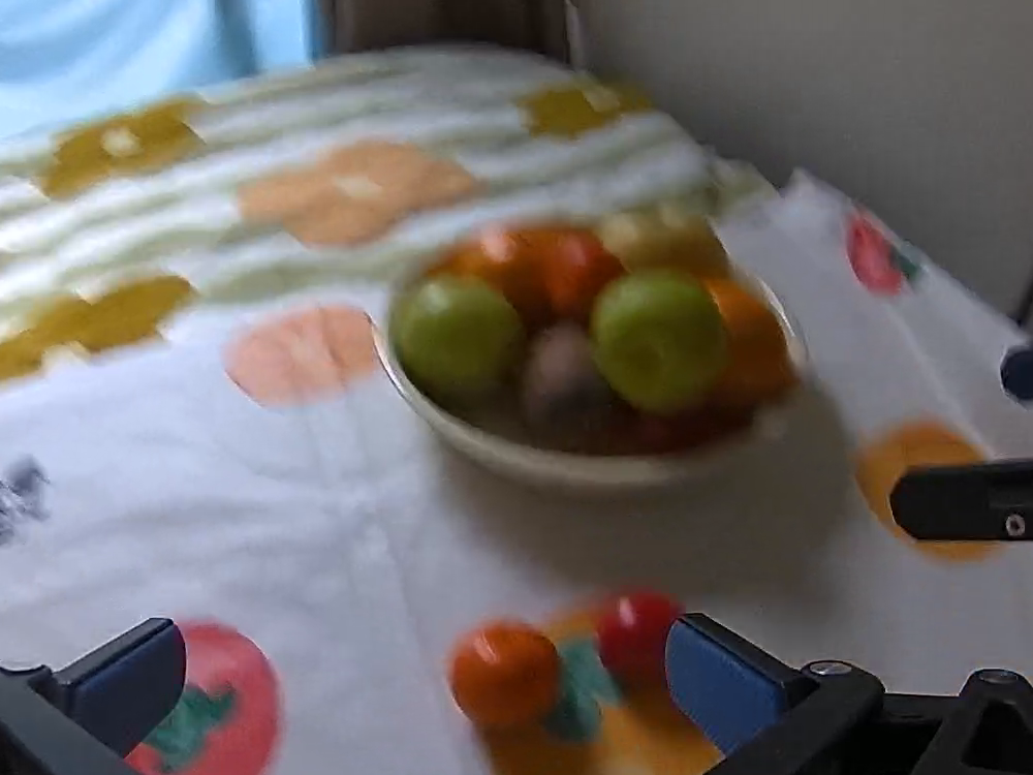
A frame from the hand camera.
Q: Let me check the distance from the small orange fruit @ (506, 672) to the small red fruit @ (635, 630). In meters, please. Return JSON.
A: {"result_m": 0.047}
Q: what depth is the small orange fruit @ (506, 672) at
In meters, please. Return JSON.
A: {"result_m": 0.231}
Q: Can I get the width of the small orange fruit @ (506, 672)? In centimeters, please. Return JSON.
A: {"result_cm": 3.6}
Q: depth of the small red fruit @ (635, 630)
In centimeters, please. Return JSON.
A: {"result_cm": 24.4}
